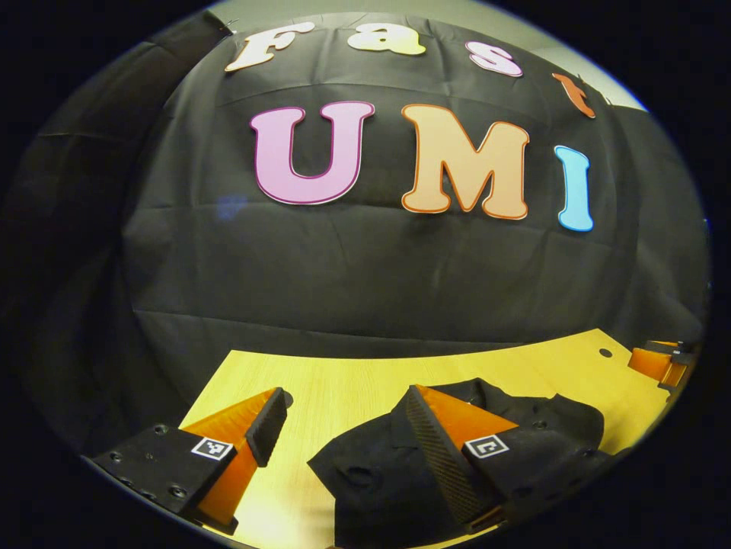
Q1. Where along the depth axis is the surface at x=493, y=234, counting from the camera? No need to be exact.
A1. roughly 48 cm

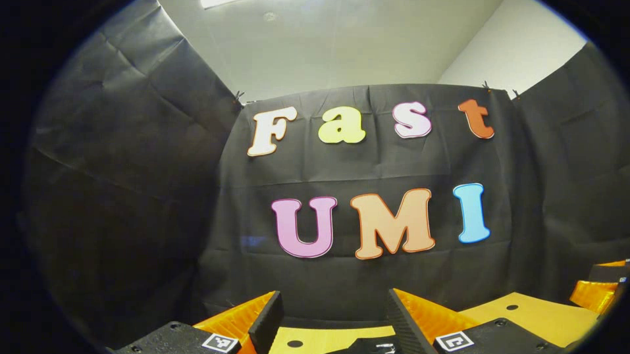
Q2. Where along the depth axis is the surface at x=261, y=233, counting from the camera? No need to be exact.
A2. roughly 83 cm

